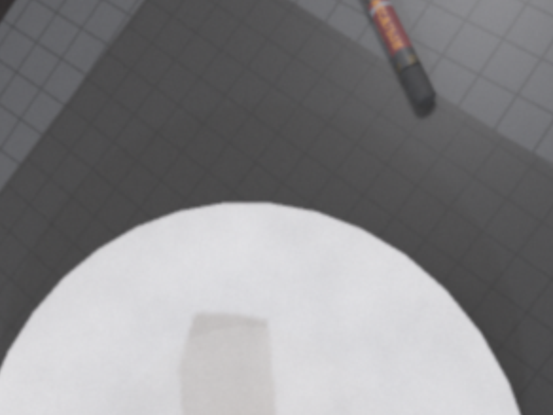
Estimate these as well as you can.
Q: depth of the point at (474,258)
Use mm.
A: About 232mm.
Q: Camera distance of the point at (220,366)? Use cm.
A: Estimated at 24.5cm.
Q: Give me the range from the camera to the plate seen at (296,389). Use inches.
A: Somewhere near 9.3in.
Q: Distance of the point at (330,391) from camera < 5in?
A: no
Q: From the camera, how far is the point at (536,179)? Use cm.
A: Its depth is about 23.2cm.
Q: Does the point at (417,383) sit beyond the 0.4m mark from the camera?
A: no
